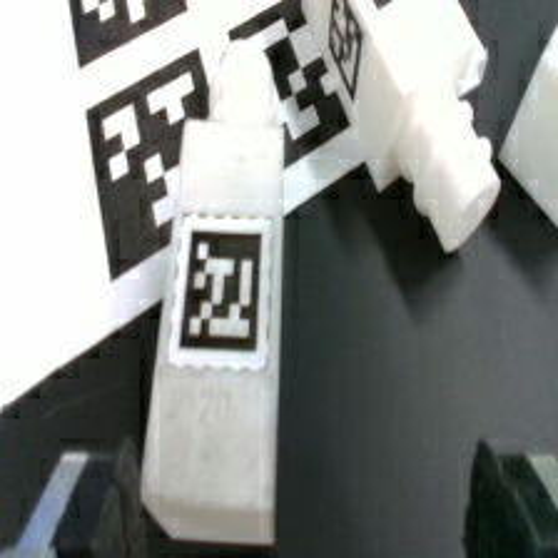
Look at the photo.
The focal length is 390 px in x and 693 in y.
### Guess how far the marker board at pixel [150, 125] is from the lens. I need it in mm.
157

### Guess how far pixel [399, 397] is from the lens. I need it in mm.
127

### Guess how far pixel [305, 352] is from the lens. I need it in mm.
131

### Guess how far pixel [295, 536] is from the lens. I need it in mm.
115

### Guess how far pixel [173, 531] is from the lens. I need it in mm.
104

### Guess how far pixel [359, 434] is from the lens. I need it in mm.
123

